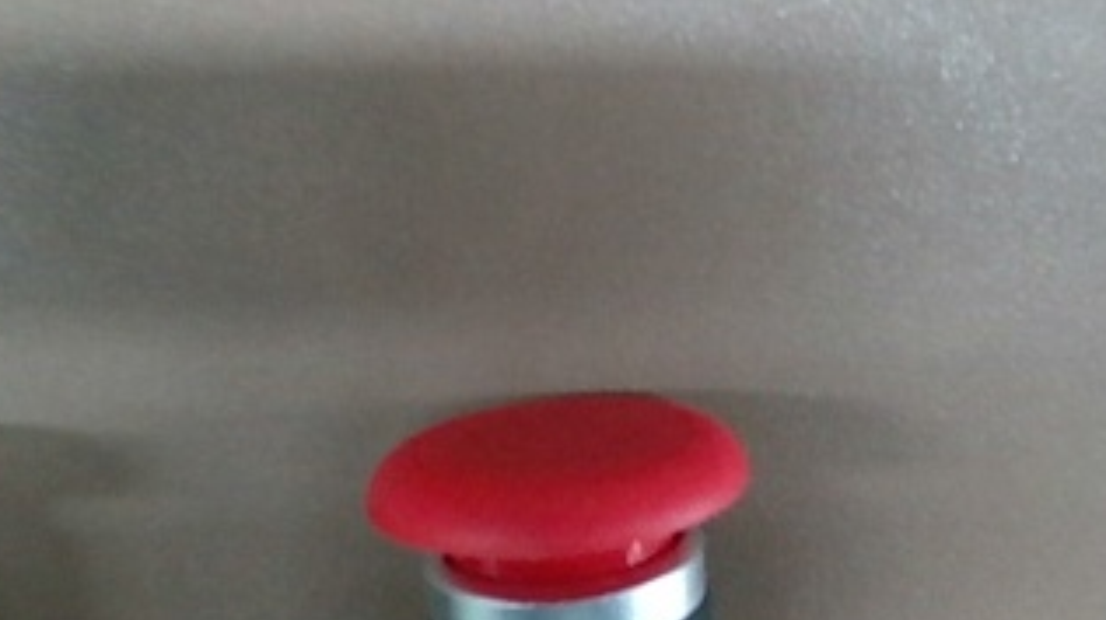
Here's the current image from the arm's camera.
So how far away from us is the red button seen at [561, 495] in this picture? Use a full sentence. -> The estimated depth of the red button seen at [561, 495] from the camera is 5.3 inches.
What is the true length of the red button seen at [561, 495], not its size in pixels? Use a full sentence. -> Along its longest axis, the red button seen at [561, 495] measures 1.5 inches.
